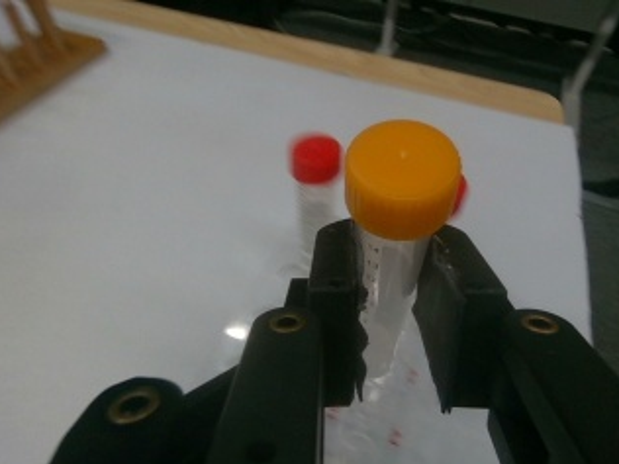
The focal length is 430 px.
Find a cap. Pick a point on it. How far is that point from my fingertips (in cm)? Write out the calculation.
Where the fingertips would meet: pixel (379, 259), depth: about 11.2 cm
Cap: pixel (402, 165), depth: about 6.1 cm
Forward = object depth - fingertip depth = 6.1 - 11.2 = -5.1 cm
Right of the fingertips: about -0.1 cm
Down from the fingertips: about -1.6 cm
Distance = sqrt(forward^2 + right^2 + down^2) = sqrt((-5.1)^2 + (-0.1)^2 + (-1.6)^2) = 5.3 cm
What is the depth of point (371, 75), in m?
0.485
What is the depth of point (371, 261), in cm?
8.5
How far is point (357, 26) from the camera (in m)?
1.895
